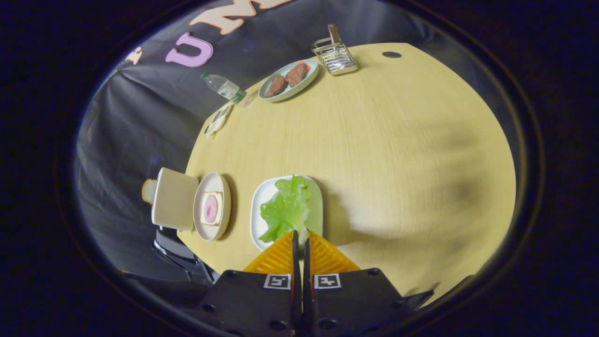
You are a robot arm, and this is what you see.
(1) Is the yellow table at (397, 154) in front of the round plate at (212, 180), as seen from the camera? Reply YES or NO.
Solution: YES
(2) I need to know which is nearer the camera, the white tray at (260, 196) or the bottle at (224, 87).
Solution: The nearer to the camera, of the white tray at (260, 196) and the bottle at (224, 87), is the white tray.
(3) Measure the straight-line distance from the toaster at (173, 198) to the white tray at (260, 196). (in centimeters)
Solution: The real-world distance between the toaster at (173, 198) and the white tray at (260, 196) is approximately 37.3 cm.
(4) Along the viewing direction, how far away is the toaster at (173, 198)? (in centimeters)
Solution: From the lens, the toaster at (173, 198) is about 37.2 cm away.
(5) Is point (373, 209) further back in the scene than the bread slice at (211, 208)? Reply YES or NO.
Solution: NO
